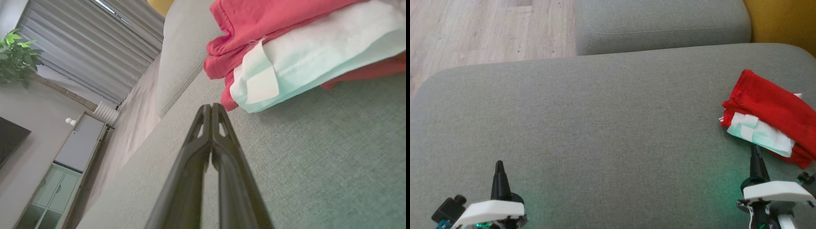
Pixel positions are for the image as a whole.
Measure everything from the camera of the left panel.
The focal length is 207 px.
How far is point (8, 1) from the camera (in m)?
2.985
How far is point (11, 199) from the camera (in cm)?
186.8
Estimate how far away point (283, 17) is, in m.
0.158
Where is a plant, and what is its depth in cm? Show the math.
Position in the image: (8, 57)
Edge pixels: (7, 33), (10, 84)
Apparent size = √((10 − 7)² + (84 − 33)²) = 51 px
Physical size ≈ 68.1 cm
Depth = focal length × physical size ÷ apparent size = 207 × 68.1 ÷ 51 = 276.4 cm
